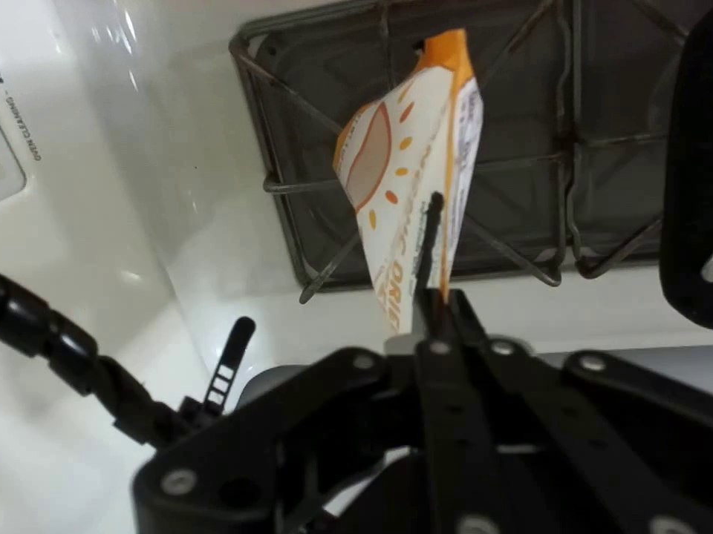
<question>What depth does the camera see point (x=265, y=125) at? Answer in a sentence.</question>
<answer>Point (x=265, y=125) appears at a camera distance of 40.1 centimeters.</answer>
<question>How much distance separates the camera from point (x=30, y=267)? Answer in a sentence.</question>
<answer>The z-distance from the camera to point (x=30, y=267) is 24.5 centimeters.</answer>
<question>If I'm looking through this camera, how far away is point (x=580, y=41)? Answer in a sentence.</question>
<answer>From the viewpoint of this photo, point (x=580, y=41) is 34.7 centimeters away.</answer>
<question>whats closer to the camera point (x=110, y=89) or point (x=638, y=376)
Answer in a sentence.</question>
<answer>Of point (x=110, y=89) and point (x=638, y=376), the lower depth value goes to point (x=638, y=376).</answer>
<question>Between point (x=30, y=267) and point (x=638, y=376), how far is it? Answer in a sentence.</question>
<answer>The distance from point (x=638, y=376) to point (x=30, y=267) is 24.6 centimeters.</answer>
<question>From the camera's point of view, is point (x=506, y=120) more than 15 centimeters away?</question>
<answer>yes</answer>
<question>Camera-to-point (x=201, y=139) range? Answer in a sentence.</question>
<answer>Point (x=201, y=139) sits 41.2 centimeters from the camera.</answer>
